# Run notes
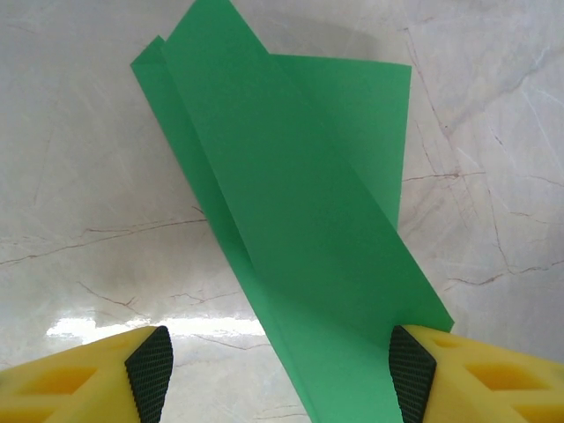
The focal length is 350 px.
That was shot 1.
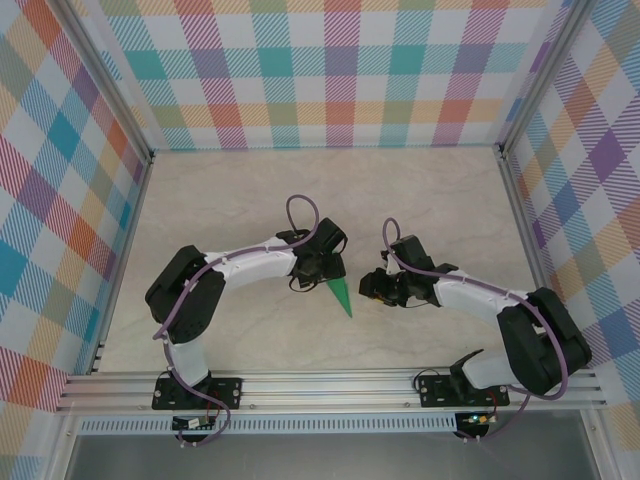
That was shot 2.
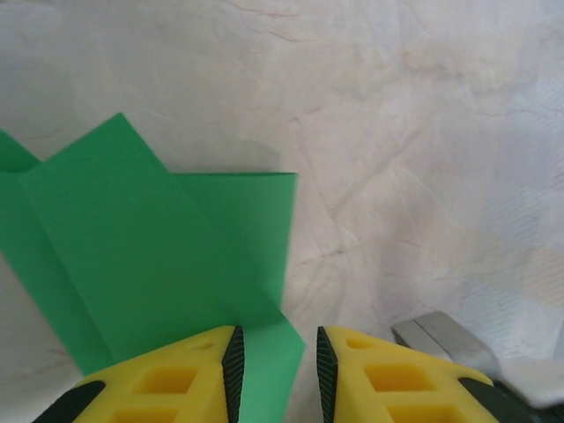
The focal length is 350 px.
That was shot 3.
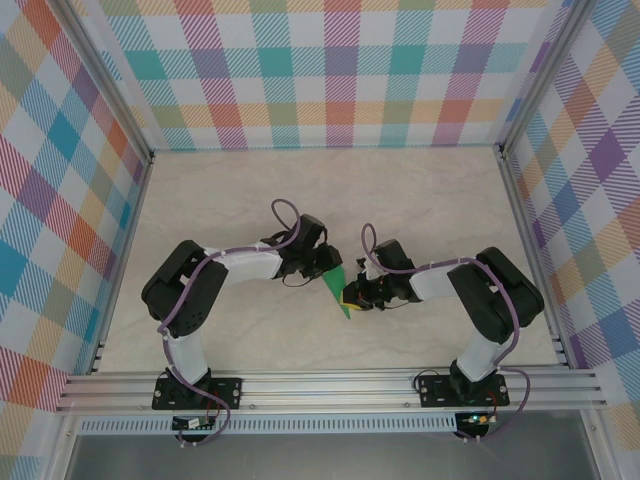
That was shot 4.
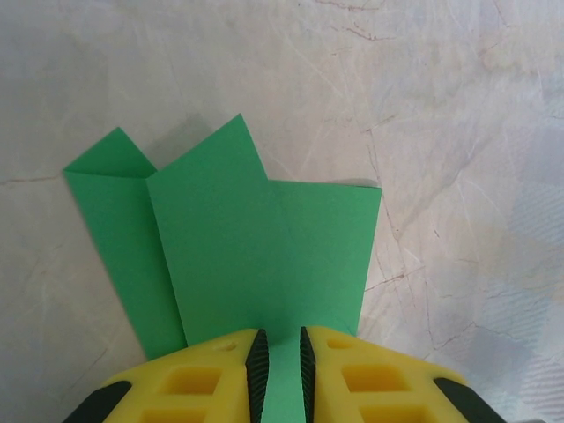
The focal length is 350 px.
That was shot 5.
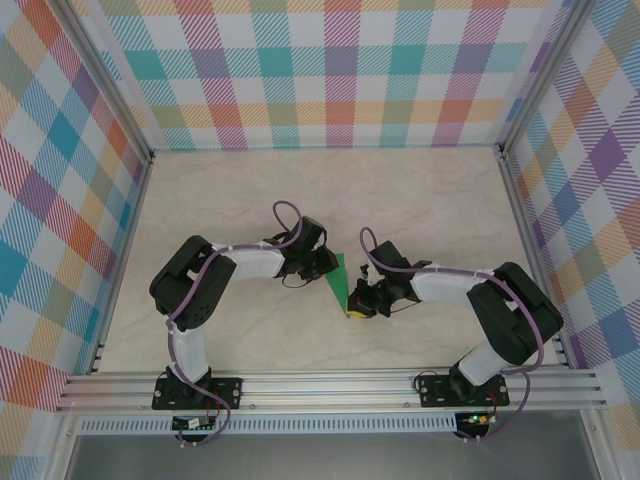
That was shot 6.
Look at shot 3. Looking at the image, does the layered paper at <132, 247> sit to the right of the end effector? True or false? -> false
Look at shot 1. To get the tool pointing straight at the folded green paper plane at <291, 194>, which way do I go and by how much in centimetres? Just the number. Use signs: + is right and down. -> 0.3, -3.5
